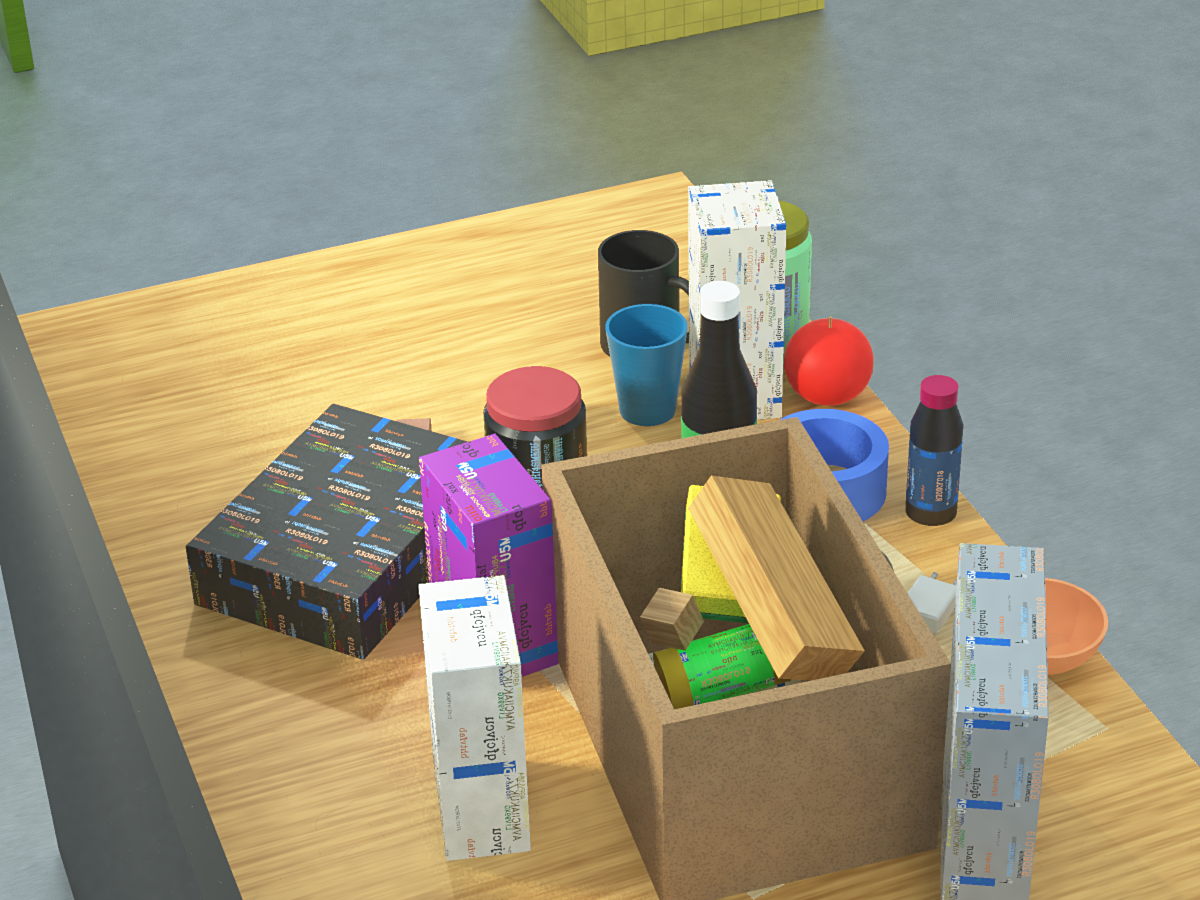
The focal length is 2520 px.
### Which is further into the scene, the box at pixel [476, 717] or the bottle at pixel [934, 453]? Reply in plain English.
That's the bottle.

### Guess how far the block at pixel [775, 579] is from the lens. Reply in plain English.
The depth is 173 centimeters.

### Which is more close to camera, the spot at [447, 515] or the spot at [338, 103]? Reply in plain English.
Looks like the spot at [447, 515].

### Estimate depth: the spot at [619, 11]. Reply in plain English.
Maybe 424 centimeters.

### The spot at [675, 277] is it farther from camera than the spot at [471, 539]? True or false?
True

